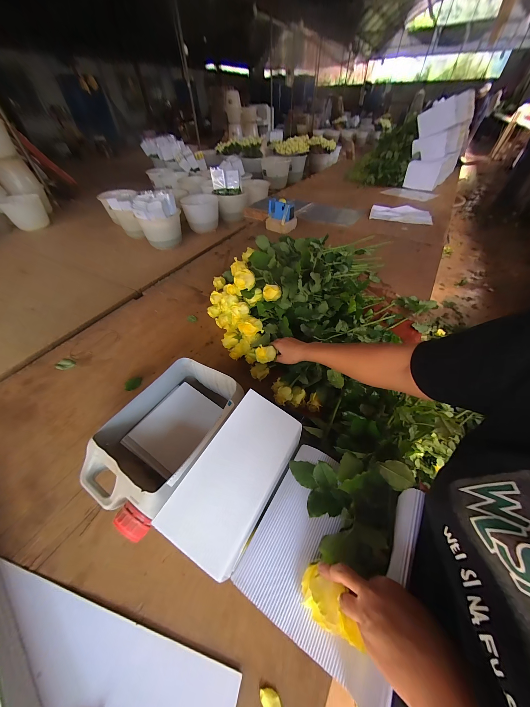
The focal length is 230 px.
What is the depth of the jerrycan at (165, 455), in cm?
46.3
